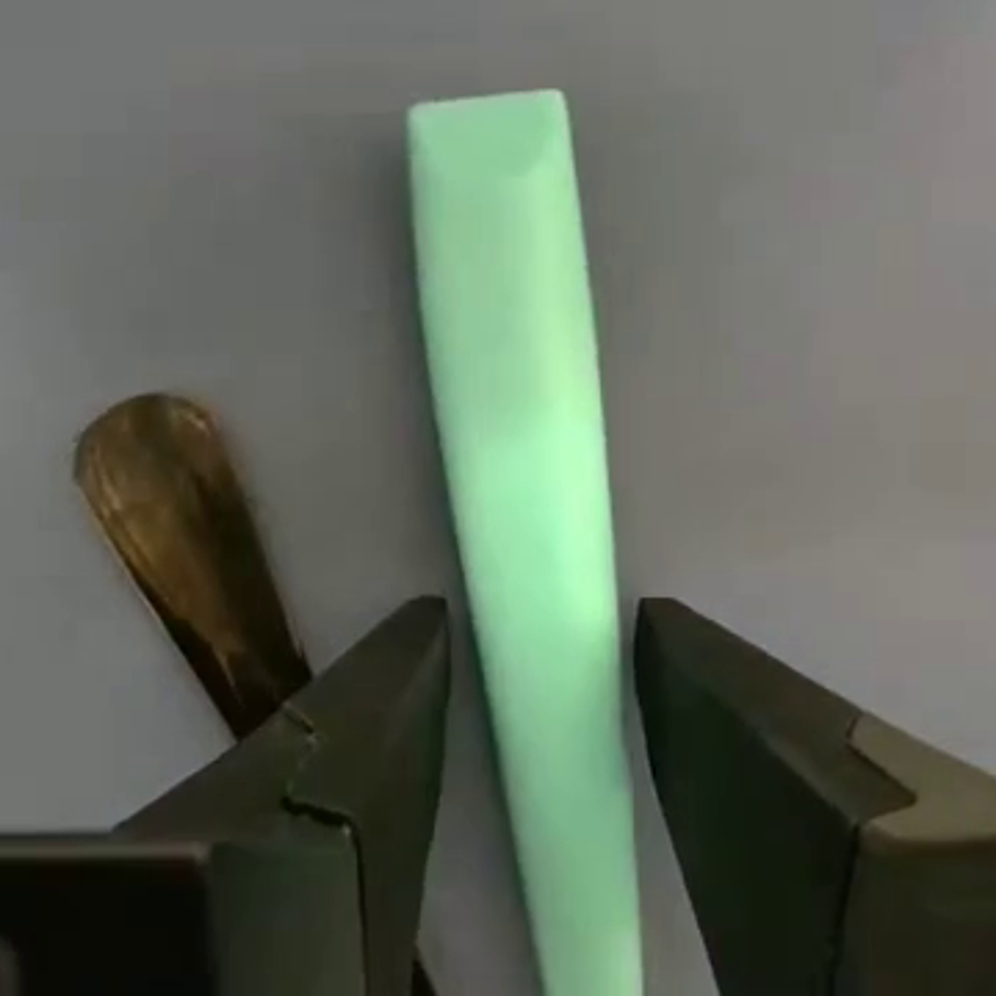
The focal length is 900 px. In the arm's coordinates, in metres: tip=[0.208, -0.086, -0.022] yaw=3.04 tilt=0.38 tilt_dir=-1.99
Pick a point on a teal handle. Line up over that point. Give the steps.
Teal handle: at (518, 527)
Going straight down, the gripper lands at: (566, 647)
Error right in the image ≈ -0.009 m
Error up in the image ≈ 0.015 m
Image right, in the arm's axes = (cos(yaw), sin(yaw)) = (cos(3.04), sin(3.04)) = (-0.995, 0.101)
Image up, in the arm's axes = (-sin(yaw), cos(yaw)) = (-0.101, -0.995)
Move = error right × image right + error up × image up = -0.009 × (-0.995, 0.101) + 0.015 × (-0.101, -0.995) = (0.007, -0.016) m
Goal = tip + move = (0.208, -0.086) + (0.007, -0.016) = (0.215, -0.102) m
Distance to move = √(0.007² + (-0.016)²) = 0.017 m
Lined up already (within 0.02 m)? 0.017 < 0.02, so yes
